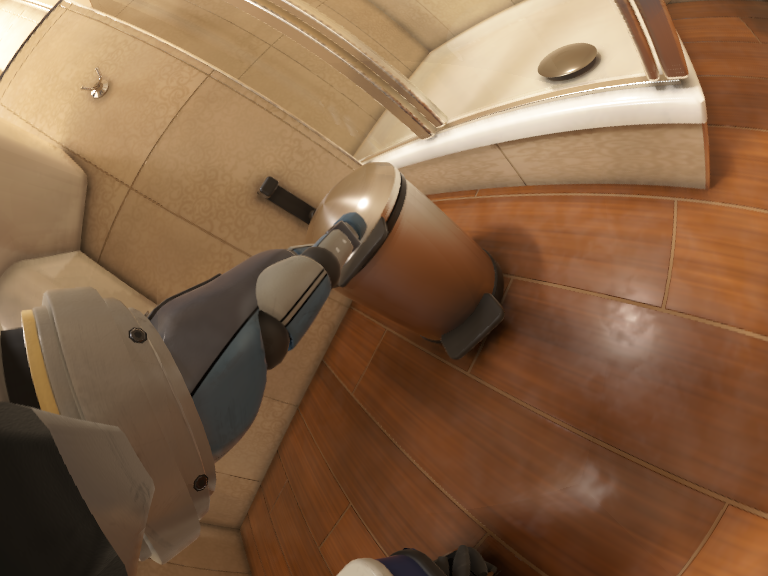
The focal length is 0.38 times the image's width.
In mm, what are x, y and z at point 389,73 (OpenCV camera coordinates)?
(9, -335, 365)

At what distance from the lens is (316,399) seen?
65.2cm

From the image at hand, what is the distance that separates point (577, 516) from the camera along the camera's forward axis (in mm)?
180

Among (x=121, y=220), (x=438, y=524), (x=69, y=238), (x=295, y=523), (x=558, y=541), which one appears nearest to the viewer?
(x=558, y=541)

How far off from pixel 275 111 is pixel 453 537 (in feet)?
2.745

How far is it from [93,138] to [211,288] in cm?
71.2

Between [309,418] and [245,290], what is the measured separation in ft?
2.162

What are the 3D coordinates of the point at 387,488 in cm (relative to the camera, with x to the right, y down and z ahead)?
(0.5, 31.4, 37.8)

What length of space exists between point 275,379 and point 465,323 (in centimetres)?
50.8

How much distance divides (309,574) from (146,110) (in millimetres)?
1038

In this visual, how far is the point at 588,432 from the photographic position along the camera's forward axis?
0.222 metres

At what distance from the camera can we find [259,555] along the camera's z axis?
1.687ft

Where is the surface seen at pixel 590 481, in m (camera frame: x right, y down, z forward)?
(0.208, 0.195, 0.192)

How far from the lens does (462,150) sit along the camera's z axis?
44.2cm

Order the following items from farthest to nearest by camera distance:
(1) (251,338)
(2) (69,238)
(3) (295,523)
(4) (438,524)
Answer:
(3) (295,523)
(2) (69,238)
(4) (438,524)
(1) (251,338)

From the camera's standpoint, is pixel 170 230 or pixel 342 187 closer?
pixel 342 187

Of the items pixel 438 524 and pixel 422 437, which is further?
pixel 422 437

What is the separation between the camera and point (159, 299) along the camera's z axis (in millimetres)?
491

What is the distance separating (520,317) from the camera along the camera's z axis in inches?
14.02

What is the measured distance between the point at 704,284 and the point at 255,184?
763 mm

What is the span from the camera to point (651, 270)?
0.231m

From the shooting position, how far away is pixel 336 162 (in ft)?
2.096

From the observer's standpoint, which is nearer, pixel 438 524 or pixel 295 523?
pixel 438 524
